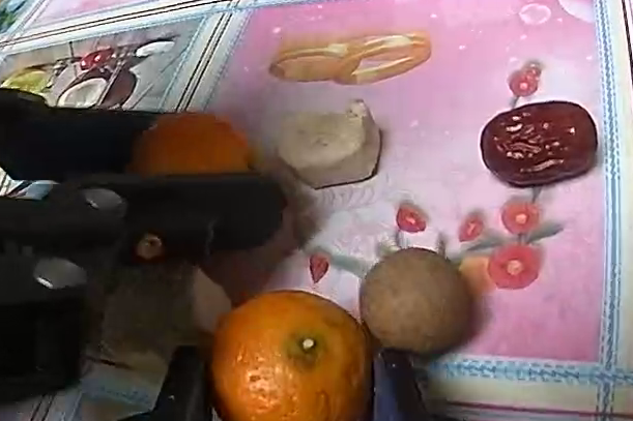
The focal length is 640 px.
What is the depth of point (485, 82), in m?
0.17
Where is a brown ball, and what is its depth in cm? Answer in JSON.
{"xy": [414, 297], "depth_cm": 11.9}
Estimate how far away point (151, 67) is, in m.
0.23
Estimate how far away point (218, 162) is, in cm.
14.6
